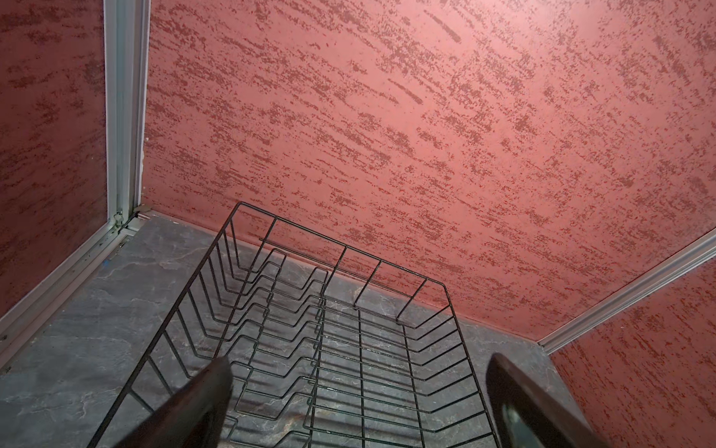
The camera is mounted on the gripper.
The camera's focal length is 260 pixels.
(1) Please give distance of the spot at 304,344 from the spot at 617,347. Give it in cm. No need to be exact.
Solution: 88 cm
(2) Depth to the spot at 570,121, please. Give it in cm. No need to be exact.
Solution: 43 cm
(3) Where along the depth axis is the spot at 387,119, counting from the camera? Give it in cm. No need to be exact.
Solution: 42 cm
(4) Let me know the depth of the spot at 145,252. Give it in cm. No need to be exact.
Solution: 42 cm
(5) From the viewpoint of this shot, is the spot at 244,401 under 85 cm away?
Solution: yes
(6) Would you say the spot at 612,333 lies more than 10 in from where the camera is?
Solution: yes
